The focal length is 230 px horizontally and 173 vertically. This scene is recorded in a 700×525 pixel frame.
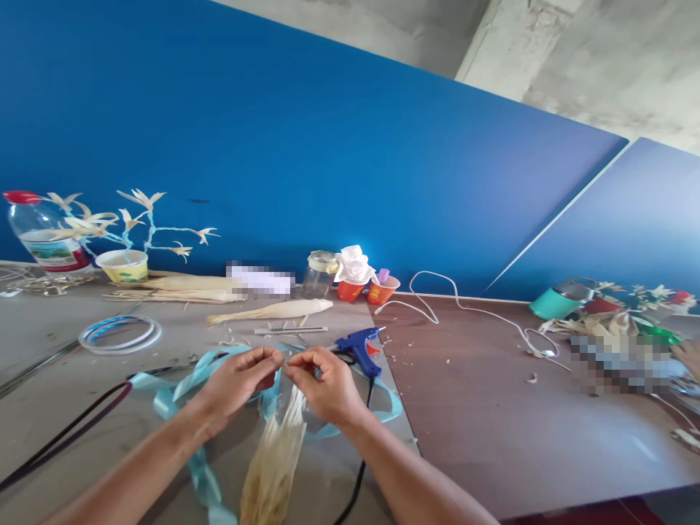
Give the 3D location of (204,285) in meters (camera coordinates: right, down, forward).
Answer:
(-0.327, 0.067, 0.515)

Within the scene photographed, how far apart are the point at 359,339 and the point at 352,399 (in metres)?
0.19

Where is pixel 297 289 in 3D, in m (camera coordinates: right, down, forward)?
(-0.132, 0.091, 0.577)

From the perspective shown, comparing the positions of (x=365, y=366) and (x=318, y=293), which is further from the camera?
(x=318, y=293)

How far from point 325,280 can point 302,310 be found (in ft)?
0.35

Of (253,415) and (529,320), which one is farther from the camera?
(529,320)

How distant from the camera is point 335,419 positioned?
249mm

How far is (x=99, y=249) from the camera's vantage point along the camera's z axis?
455 millimetres

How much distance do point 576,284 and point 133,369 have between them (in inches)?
40.36

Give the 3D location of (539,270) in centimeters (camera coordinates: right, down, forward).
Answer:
(54.1, 3.1, 67.4)

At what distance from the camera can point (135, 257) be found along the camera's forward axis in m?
0.45

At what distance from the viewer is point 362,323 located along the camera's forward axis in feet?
1.70

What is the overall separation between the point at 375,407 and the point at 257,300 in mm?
355

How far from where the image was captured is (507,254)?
0.64 meters

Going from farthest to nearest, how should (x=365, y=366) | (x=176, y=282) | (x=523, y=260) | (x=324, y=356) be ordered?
(x=523, y=260)
(x=176, y=282)
(x=365, y=366)
(x=324, y=356)

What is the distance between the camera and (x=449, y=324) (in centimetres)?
59.0

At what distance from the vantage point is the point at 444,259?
634 mm

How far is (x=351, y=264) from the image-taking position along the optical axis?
511 mm

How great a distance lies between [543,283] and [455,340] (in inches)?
16.25

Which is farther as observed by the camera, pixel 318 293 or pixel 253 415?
pixel 318 293

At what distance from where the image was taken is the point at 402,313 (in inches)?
23.12

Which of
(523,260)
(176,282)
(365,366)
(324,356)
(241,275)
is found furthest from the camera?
(523,260)

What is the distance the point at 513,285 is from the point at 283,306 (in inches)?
26.05
